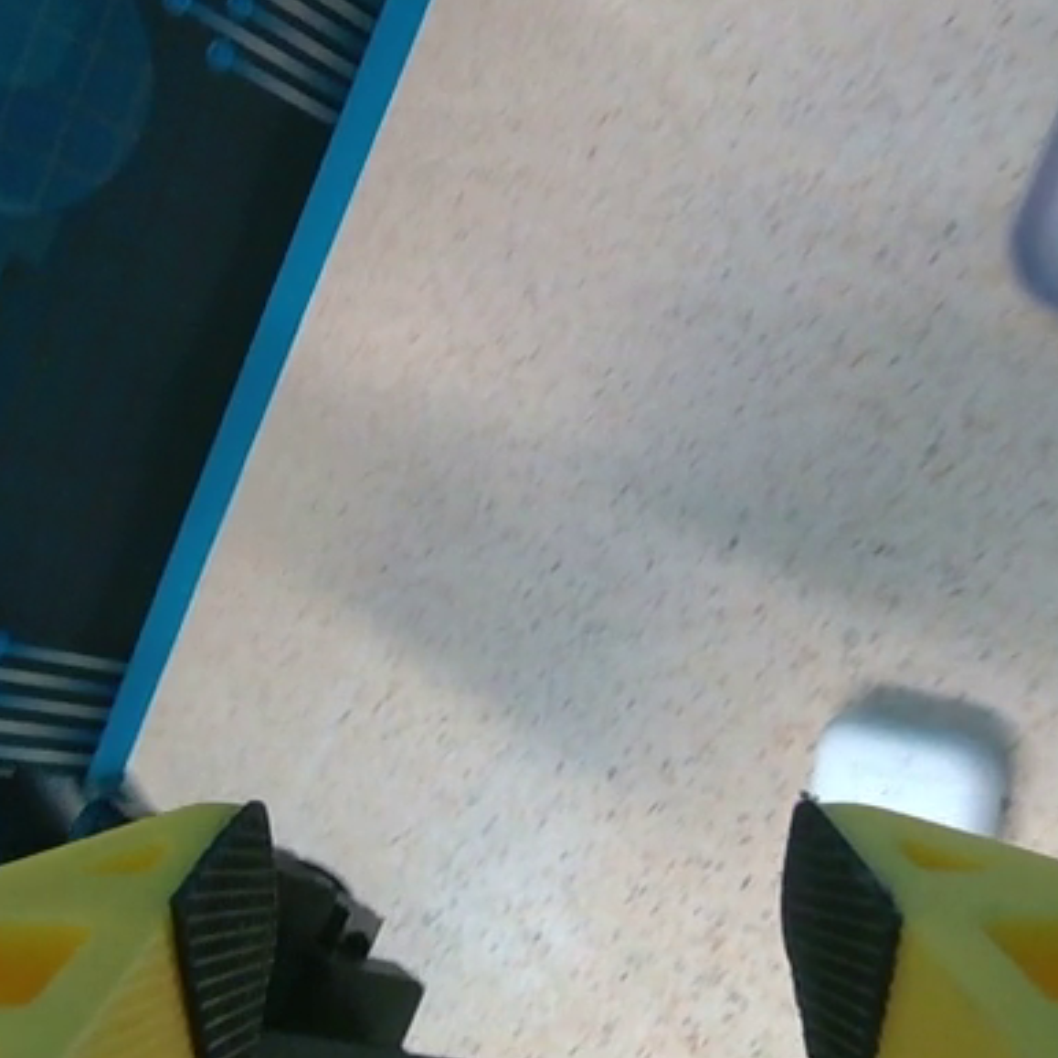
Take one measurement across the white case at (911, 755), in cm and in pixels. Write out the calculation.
Actual size ~ 5.8 cm
Endpoints: (820, 736), (1010, 776)
Size in the image = sqrt((1010 - 820)**2 + (776 - 736)**2) = 194 px
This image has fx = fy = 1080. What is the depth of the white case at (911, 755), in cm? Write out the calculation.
Distance from the camera = focal length * actual size / size in the image = 1080 * 5.8 / 194 = 32.3 cm
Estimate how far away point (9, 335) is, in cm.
68.4
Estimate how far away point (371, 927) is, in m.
0.194
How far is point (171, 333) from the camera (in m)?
0.748
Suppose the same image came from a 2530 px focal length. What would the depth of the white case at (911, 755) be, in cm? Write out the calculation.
Distance from the camera = focal length * actual size / size in the image = 2530 * 5.8 / 194 = 75.6 cm
